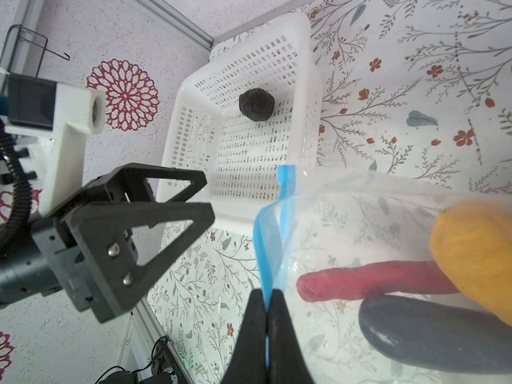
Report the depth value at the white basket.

~0.49 m

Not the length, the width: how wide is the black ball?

~0.06 m

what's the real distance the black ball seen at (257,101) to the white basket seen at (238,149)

~0.12 m

